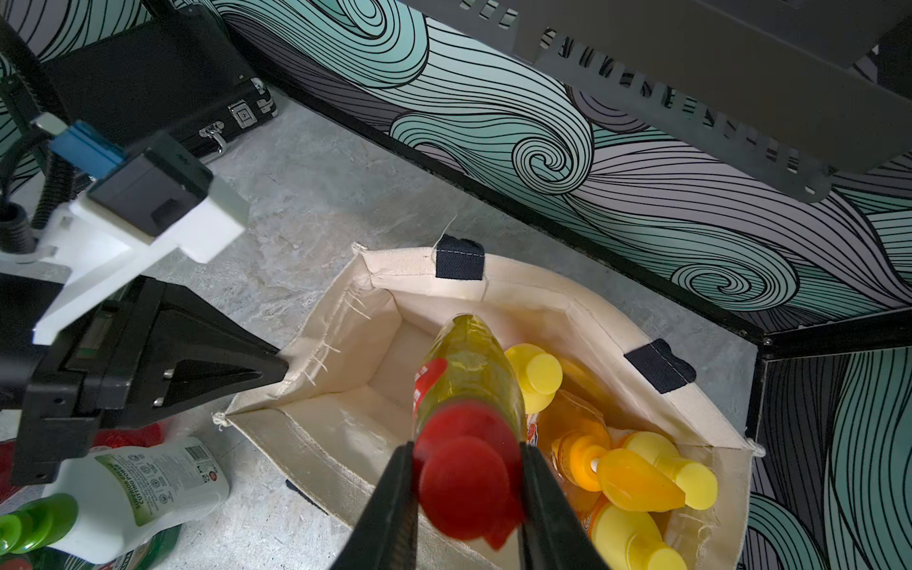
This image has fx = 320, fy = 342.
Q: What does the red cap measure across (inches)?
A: 1.1 inches
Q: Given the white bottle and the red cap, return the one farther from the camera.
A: the white bottle
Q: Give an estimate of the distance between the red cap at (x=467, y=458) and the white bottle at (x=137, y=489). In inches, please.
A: 15.0 inches
